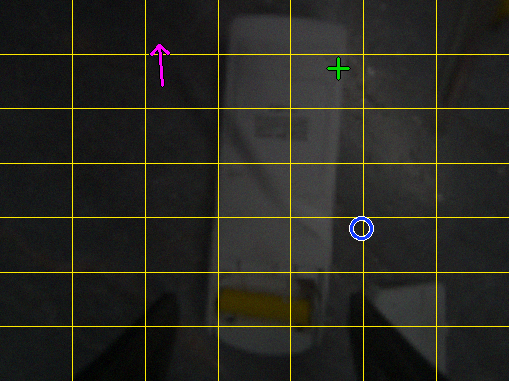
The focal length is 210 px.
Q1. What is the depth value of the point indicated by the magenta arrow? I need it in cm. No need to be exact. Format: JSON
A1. {"estimate_cm": 11}

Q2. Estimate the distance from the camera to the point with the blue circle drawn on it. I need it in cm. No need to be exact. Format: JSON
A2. {"estimate_cm": 11}

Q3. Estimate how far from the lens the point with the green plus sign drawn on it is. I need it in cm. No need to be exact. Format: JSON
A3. {"estimate_cm": 9}

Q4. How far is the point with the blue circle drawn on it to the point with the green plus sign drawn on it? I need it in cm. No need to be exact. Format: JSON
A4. {"estimate_cm": 8}

